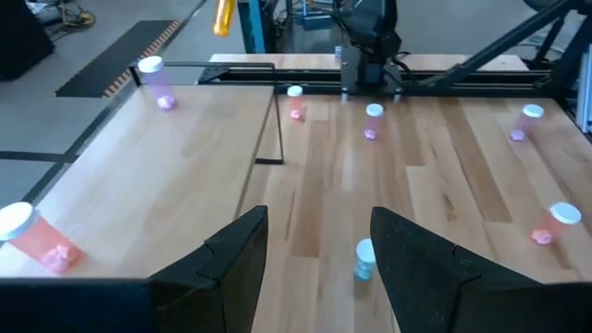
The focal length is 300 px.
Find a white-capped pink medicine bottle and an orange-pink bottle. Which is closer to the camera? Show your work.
White-capped pink medicine bottle: at (151, 65), depth ≈ 34.5 cm
Orange-pink bottle: at (28, 231), depth ≈ 20.5 cm
Compare the depths: 20.5 < 34.5
Closer: orange-pink bottle
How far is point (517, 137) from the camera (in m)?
0.52
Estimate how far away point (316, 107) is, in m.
0.61
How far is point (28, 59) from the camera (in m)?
2.70
